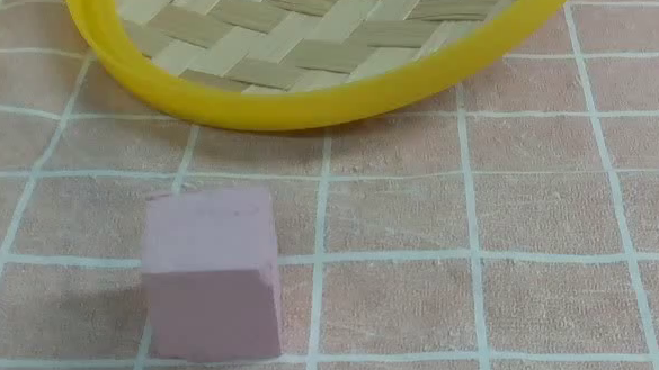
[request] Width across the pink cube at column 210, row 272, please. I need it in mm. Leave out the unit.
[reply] 35
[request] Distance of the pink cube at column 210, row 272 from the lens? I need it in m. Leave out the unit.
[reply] 0.263
